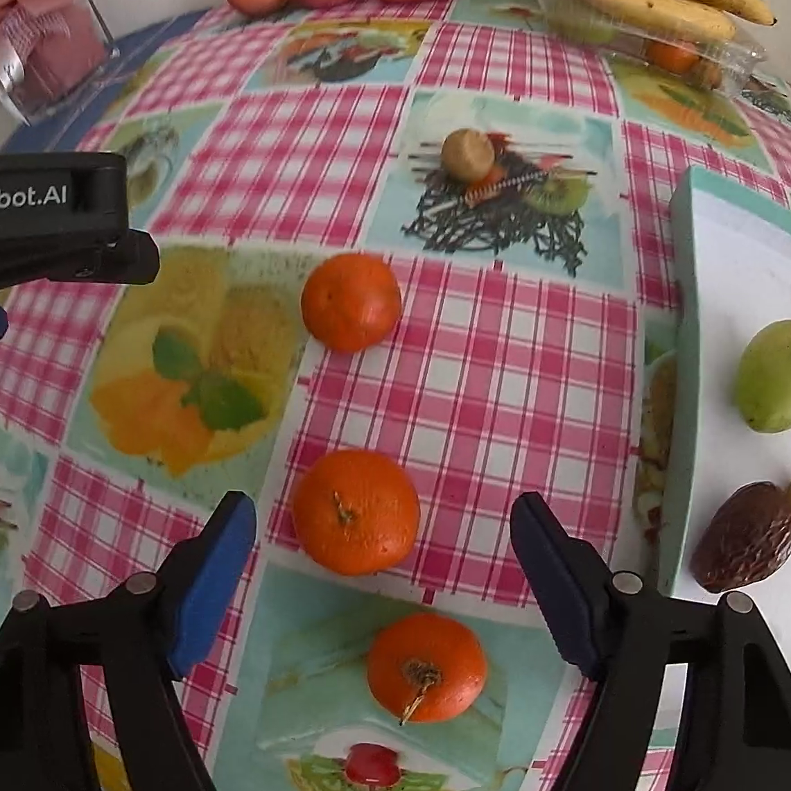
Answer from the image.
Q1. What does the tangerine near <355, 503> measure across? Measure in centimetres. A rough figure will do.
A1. 4cm

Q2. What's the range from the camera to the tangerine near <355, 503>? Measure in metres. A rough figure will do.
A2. 0.11m

